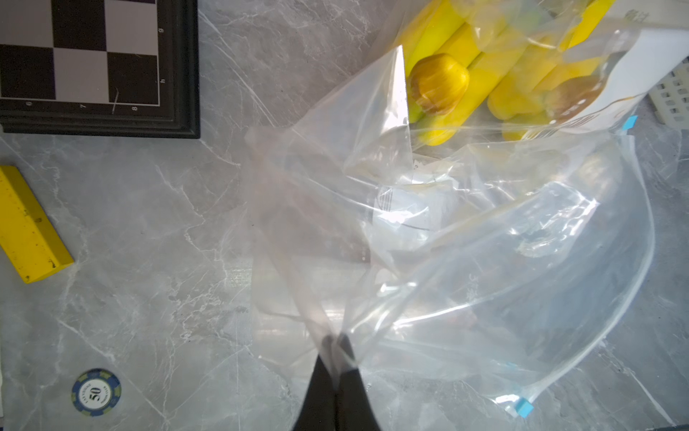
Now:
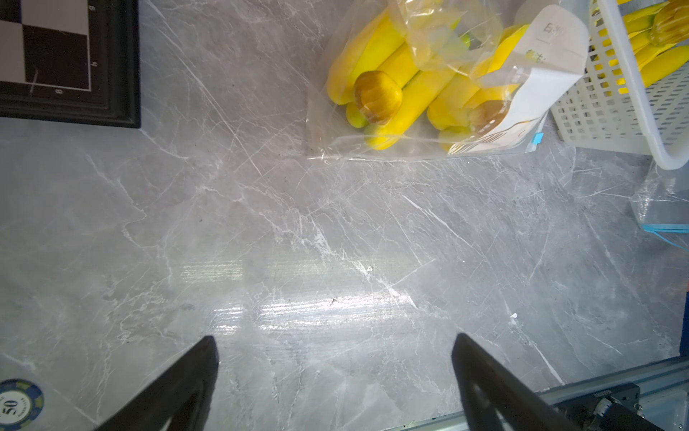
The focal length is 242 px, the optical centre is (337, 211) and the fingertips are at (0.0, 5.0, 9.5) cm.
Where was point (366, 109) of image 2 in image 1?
[424, 98]
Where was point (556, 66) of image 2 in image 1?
[673, 25]
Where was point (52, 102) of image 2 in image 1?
[129, 118]
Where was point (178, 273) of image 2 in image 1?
[233, 276]
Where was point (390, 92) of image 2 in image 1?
[456, 75]
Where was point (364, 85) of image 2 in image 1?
[423, 72]
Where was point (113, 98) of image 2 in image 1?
[177, 111]
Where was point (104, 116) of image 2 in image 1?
[170, 128]
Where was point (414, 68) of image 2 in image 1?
[475, 51]
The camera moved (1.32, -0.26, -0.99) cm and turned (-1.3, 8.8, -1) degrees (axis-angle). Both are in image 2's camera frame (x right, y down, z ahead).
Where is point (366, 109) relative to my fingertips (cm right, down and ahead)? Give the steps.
Same point in image 1: (424, 98)
Lens distortion: small
With the camera's turn undone = (424, 98) rotated by (1.3, -8.8, 1) degrees = (387, 97)
Disparity in x = 387 - 366 = 21 px
Pixels from centre = 387 - 337 = 50 px
Depth = (focal length * move right - pixels from centre * move ahead) / disparity = (242 * 1.32 - 50 * (-0.99)) / 21 = (319.44 - (-49.5)) / 21 = 368.94 / 21 = 17.6 cm
Right of the camera: about 2.1 cm
Down from the camera: about -6.9 cm
From the fingertips = (right, down, depth) - fingertips = (2.1, -6.9, 17.6) - (0.0, 5.0, 9.5) = (2.1, -11.9, 8.1) cm
Is that point where the fingertips would close? no
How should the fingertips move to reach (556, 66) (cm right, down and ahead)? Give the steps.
Same point in image 1: (673, 25)
Lens distortion: small, but non-square pixels can throw off triangulation
Depth by eye: about 16.3 cm
Right of the camera: about 14.9 cm
Down from the camera: about -9.2 cm
From the fingertips = (right, down, depth) - fingertips = (14.9, -9.2, 16.3) - (0.0, 5.0, 9.5) = (14.9, -14.2, 6.8) cm
Is that point where the fingertips would close? no
